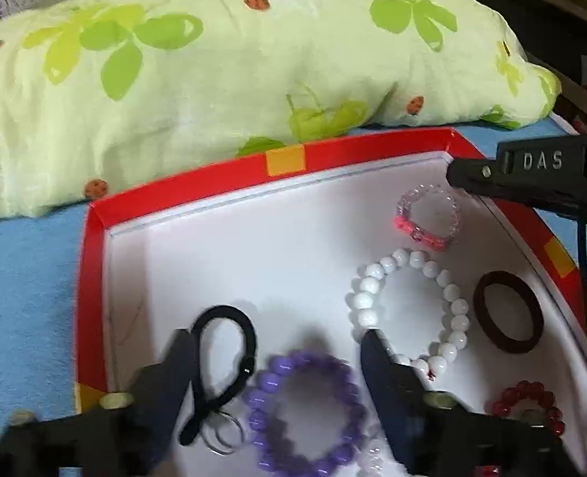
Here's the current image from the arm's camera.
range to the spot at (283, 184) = 22 cm
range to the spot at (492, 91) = 26 cm
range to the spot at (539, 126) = 33 cm
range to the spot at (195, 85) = 20 cm
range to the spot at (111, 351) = 14 cm
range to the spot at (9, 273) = 18 cm
